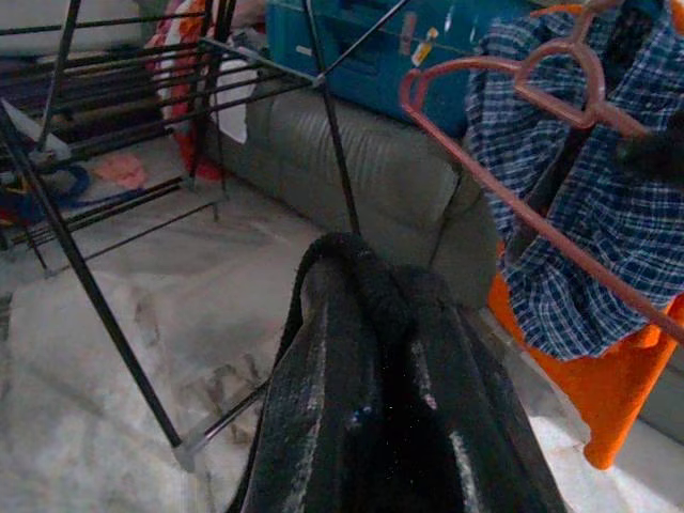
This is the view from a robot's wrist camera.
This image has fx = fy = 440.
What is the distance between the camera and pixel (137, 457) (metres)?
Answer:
~0.765 metres
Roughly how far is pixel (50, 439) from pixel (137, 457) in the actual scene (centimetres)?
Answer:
~16.1 centimetres
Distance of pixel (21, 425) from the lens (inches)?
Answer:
~31.0 inches
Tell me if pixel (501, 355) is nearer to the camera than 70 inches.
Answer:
yes
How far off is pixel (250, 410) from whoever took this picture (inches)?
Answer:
~33.8 inches
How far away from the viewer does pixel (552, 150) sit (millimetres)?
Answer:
~513 millimetres
